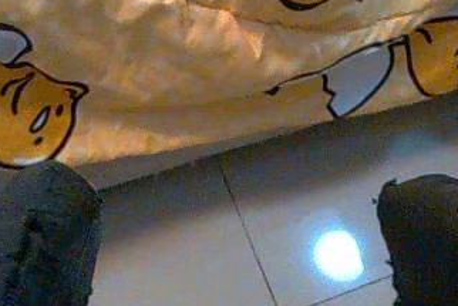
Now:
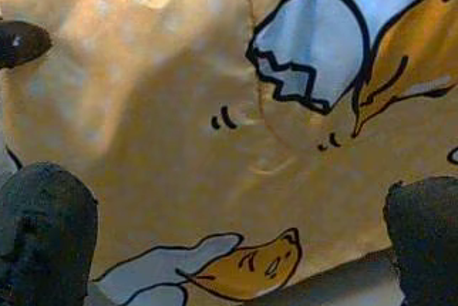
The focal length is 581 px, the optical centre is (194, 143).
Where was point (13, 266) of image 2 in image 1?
on the gripper
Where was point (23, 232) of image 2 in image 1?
on the gripper
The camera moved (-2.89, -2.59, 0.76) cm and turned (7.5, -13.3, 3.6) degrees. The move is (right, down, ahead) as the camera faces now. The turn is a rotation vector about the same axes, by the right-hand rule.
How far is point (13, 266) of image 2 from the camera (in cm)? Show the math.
Same point in image 1: it moves with the camera, so can't triangulate
Estimated depth ≈ 6.8 cm
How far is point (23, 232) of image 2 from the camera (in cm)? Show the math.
Same point in image 1: it moves with the camera, so can't triangulate
Estimated depth ≈ 7.4 cm
